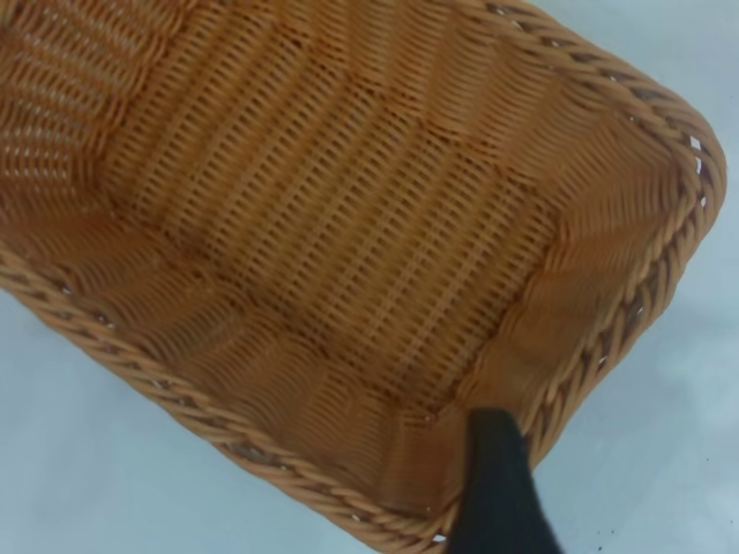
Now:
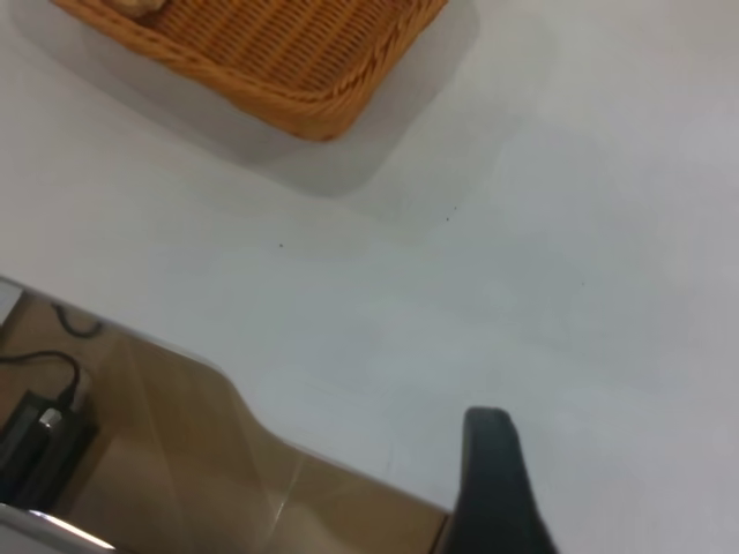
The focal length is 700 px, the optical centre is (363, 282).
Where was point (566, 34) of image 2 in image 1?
out of view
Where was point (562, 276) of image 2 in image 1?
out of view
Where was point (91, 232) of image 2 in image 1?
[144, 536]
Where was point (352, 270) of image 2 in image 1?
out of view
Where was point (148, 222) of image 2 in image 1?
[209, 525]
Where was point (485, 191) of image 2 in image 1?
[658, 504]
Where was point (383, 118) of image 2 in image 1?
hidden
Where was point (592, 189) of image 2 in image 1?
out of view
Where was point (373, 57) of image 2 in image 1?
hidden
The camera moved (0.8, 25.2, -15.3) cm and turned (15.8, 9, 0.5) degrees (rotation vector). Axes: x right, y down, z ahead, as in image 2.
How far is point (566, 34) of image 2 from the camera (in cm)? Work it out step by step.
Match in image 1: out of view, so can't triangulate
Estimated depth: about 50.8 cm
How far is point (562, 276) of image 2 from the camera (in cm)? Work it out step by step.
Match in image 1: out of view, so can't triangulate
Estimated depth: about 43.9 cm
